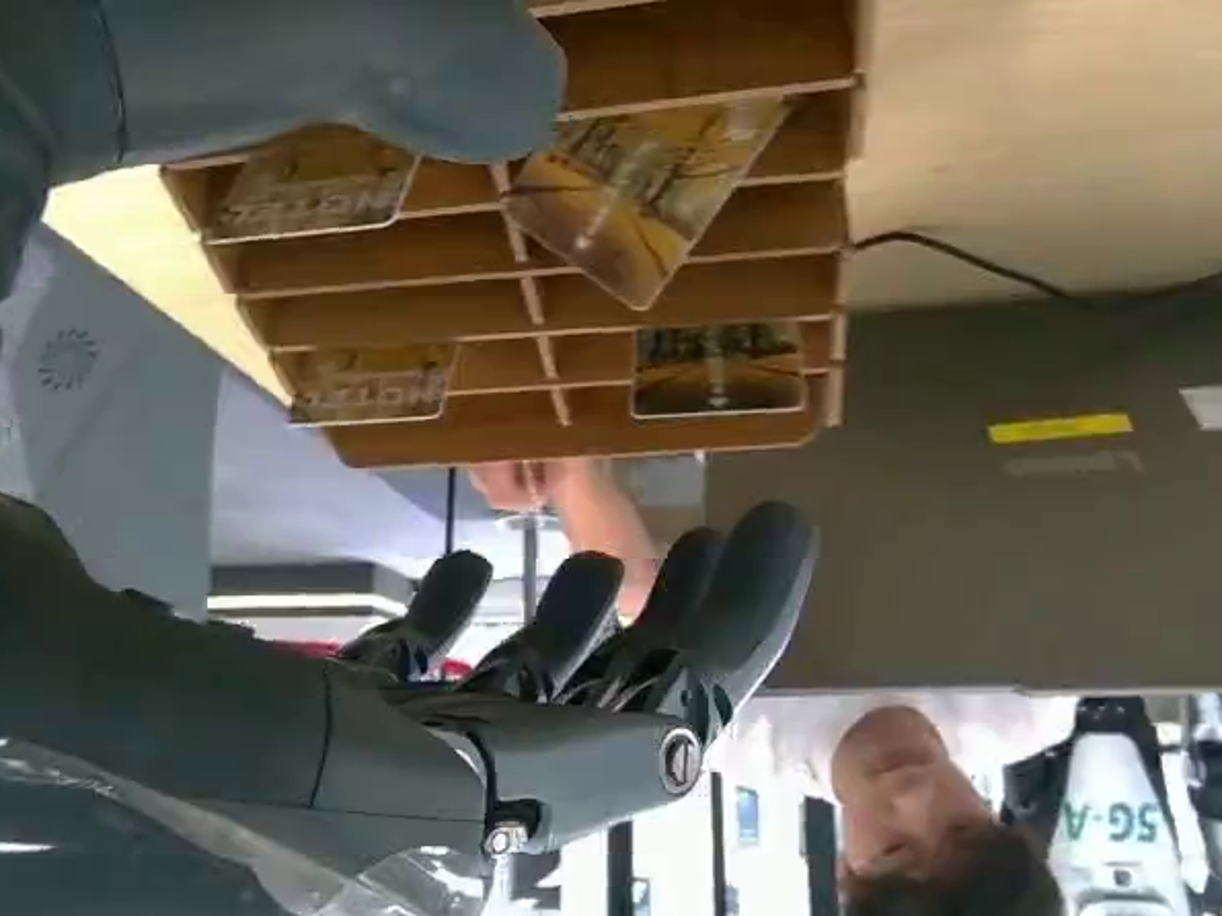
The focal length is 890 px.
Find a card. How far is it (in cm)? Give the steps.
Location: (715, 370)
Edges: (635, 375), (801, 364)
Apparent size = √((801 - 635)² + (375 - 364)²) = 166 px
Real size ≈ 5.3 cm
Distance = focal length · real size / apparent size = 890 · 5.3 / 166 = 28.4 cm
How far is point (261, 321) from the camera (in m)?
0.315
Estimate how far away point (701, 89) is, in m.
0.234
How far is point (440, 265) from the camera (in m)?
0.288
